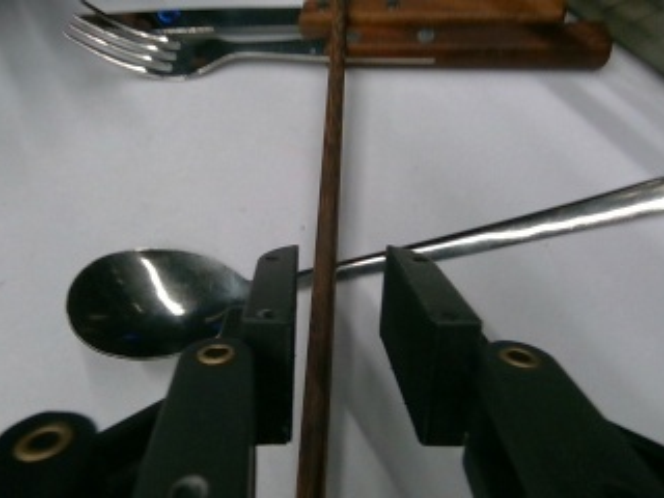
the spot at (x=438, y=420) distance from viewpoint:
7.5 centimetres.
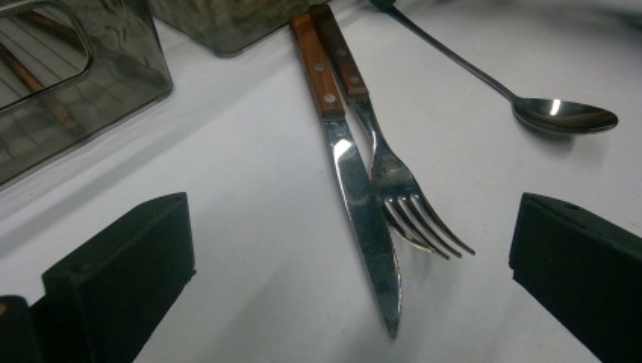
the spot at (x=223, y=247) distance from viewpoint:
13.4 centimetres.
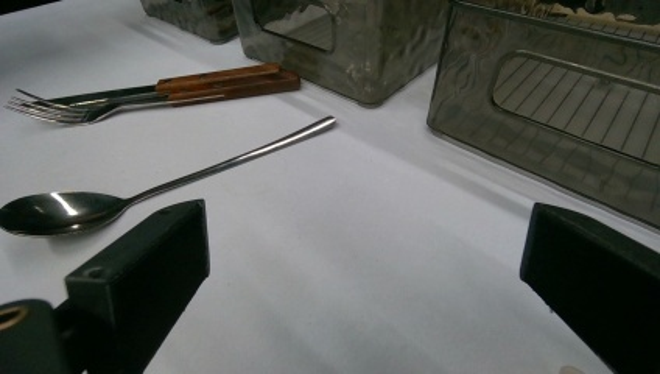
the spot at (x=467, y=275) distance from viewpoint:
14.8 centimetres.
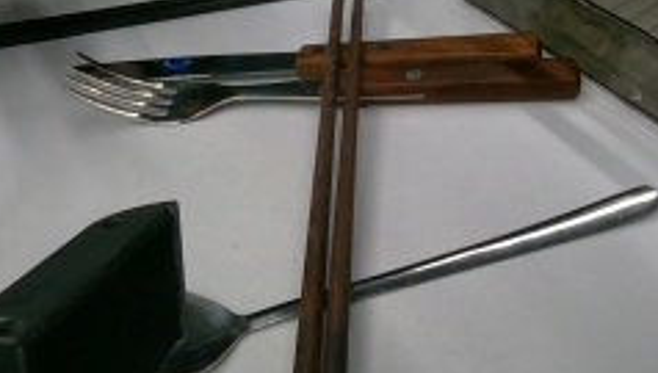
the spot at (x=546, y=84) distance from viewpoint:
21.3 centimetres.
